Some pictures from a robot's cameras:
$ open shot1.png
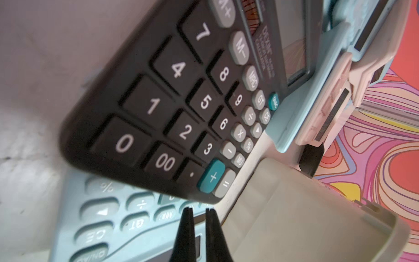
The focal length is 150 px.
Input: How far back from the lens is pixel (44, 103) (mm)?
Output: 66 millimeters
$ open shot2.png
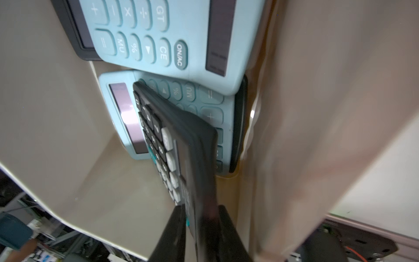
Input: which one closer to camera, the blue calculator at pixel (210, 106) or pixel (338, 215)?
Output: the blue calculator at pixel (210, 106)
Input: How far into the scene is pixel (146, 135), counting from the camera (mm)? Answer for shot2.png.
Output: 158 millimeters
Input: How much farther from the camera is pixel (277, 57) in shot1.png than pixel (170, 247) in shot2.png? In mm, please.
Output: 41 millimeters
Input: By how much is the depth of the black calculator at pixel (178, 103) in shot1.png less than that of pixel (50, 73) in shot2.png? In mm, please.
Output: 67 millimeters
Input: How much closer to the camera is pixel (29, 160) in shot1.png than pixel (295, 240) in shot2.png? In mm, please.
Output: 22 millimeters
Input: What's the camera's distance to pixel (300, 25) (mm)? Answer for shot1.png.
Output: 100 millimeters
